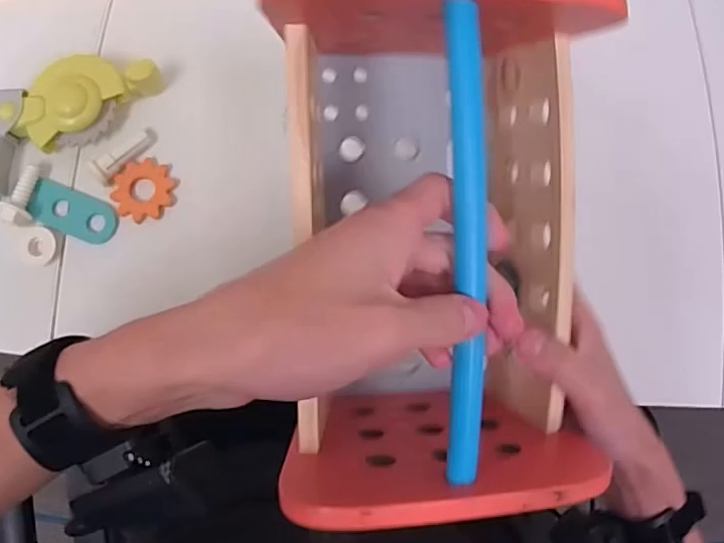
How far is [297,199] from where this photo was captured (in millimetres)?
304

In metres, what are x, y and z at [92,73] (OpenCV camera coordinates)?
(-0.216, -0.166, 0.455)

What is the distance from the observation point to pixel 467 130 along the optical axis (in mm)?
262

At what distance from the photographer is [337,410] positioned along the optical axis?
382 mm

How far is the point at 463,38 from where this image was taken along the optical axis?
0.257 m

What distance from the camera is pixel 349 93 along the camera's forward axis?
386 millimetres

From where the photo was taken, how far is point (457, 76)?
0.260 metres

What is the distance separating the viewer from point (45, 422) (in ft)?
0.704

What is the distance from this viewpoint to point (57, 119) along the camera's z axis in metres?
0.455

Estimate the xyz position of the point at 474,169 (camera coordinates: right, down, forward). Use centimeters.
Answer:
(4.9, -4.4, 26.5)

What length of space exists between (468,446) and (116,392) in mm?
164

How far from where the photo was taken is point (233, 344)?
21.5cm

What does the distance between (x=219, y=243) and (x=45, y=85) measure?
203mm

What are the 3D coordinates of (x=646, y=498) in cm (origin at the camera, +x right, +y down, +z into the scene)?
(19.0, 14.3, 35.4)

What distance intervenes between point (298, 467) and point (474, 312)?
12.7cm
